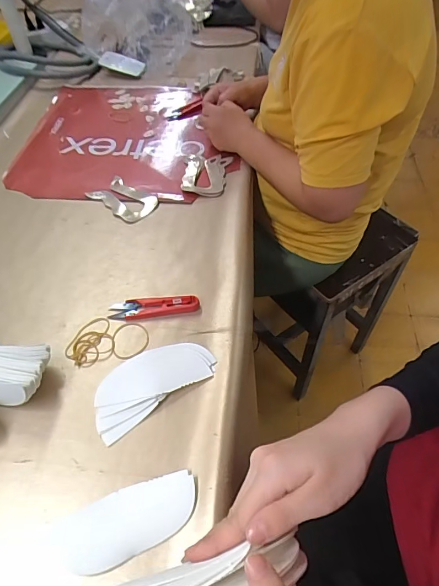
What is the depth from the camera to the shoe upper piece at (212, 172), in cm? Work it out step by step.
Edges: (181, 189), (232, 156)
Actual span parallel to the image plane ≈ 10.8 cm
Apparent span = √((232 - 181)² + (189 - 156)²) = 61 px
Focal length ≈ 400 px
Distance from the camera = focal length × actual span / apparent span = 400 × 10.8 / 61 = 70.8 cm
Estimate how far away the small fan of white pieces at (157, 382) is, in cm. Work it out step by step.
Edges: (95, 426), (208, 349)
Actual span parallel to the image plane ≈ 15.7 cm
Apparent span = √((208 - 95)² + (426 - 349)²) = 137 px
Distance from the camera = focal length × actual span / apparent span = 400 × 15.7 / 137 = 45.8 cm
